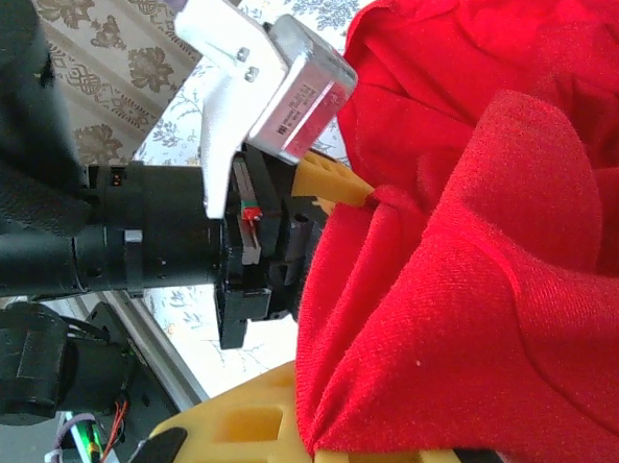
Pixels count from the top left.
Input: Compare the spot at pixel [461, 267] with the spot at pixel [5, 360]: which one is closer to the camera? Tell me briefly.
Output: The nearer one is the spot at pixel [461, 267].
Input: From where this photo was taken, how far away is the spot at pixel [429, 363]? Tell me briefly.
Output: Close to 0.070 m.
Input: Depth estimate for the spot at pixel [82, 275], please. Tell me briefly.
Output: The spot at pixel [82, 275] sits about 0.158 m away.
